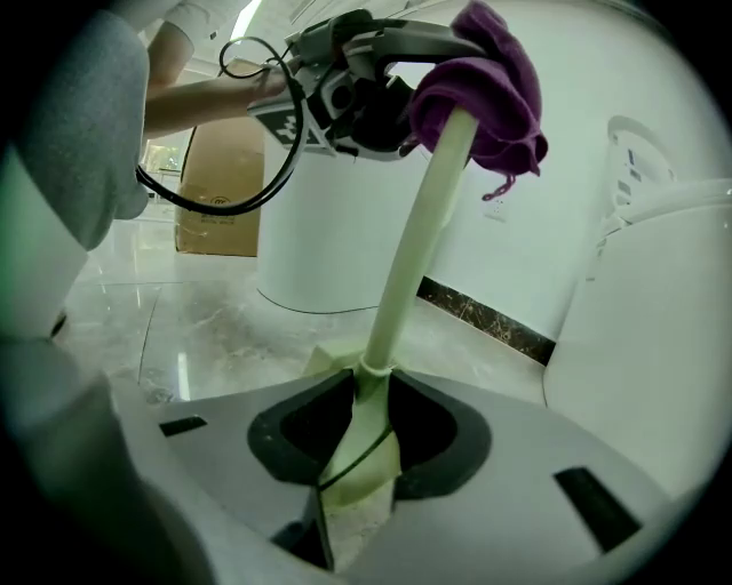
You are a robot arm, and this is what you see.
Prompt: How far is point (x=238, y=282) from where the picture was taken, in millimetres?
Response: 377mm

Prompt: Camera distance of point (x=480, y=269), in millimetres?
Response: 563mm

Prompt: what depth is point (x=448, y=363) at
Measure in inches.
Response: 12.9in

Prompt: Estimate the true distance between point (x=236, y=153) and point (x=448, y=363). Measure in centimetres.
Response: 88.9cm

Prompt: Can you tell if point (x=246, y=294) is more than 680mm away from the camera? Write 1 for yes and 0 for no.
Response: 0

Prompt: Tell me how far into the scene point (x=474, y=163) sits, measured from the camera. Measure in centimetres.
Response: 53.6cm

